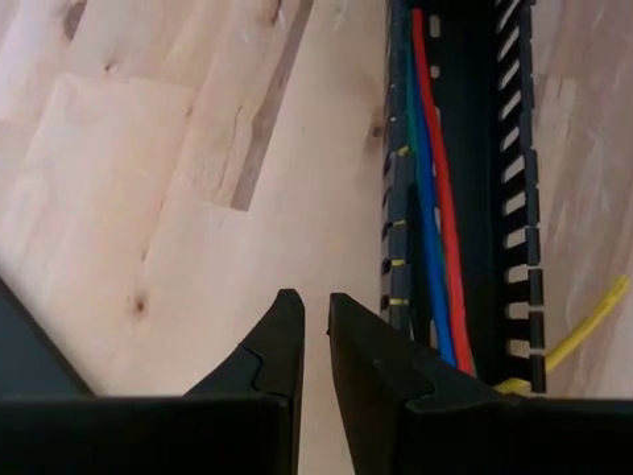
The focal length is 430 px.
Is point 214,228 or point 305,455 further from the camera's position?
point 214,228

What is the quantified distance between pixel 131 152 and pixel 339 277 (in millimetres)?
127

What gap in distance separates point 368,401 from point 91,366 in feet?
0.572

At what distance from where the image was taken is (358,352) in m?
0.079

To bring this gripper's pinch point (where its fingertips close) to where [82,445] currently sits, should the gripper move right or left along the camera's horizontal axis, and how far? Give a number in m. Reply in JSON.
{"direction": "left", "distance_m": 0.020}

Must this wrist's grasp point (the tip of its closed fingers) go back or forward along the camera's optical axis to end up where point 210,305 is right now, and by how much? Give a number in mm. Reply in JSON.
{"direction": "forward", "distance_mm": 90}

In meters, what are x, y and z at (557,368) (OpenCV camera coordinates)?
(0.100, 0.055, 0.185)

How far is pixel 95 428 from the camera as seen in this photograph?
33 millimetres

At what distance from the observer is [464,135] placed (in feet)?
0.662

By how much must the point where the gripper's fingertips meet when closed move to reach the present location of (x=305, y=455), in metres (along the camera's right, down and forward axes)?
(-0.006, 0.075, 0.075)

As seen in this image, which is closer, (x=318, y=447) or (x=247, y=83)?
(x=318, y=447)

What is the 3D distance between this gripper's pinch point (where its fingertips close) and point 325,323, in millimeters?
87

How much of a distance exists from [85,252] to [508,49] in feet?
0.740

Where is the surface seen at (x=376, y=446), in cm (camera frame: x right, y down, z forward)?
(1.0, 3.5, 7.2)

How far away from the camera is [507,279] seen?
184 millimetres

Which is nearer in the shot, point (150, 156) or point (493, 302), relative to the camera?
point (493, 302)

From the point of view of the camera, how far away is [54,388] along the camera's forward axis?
194 millimetres

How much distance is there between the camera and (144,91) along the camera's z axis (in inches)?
8.84

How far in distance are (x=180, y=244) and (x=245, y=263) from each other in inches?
1.38

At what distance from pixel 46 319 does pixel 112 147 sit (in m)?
0.096

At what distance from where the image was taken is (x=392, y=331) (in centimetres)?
8.4

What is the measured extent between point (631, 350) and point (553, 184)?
2.98 inches

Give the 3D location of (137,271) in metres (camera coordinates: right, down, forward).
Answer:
(-0.089, 0.017, 0.206)

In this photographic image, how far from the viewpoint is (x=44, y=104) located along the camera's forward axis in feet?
0.747

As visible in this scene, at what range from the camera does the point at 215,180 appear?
0.212 meters
